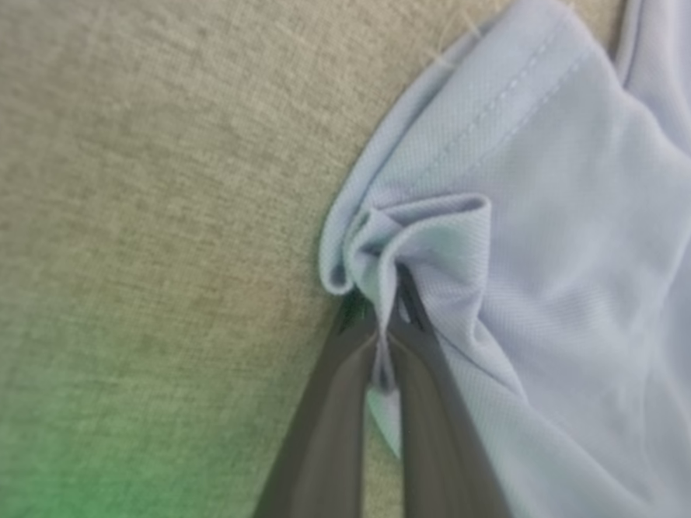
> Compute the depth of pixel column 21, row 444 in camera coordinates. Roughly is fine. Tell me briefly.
Pixel column 21, row 444 sits 3in from the camera.
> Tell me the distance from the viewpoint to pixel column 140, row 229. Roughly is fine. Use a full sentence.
The estimated depth of pixel column 140, row 229 from the camera is 3in.
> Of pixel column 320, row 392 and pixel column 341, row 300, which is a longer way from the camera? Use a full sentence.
In this photo, of pixel column 320, row 392 and pixel column 341, row 300, the more distant one is pixel column 341, row 300.
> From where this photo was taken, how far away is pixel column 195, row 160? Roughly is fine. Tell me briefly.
Pixel column 195, row 160 sits 3in from the camera.
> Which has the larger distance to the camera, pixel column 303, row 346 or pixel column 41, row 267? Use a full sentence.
Comparing pixel column 303, row 346 with pixel column 41, row 267, the object at greater depth is pixel column 303, row 346.
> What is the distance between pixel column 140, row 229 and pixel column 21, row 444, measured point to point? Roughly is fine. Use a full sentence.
The real-world distance between pixel column 140, row 229 and pixel column 21, row 444 is approximately 2in.
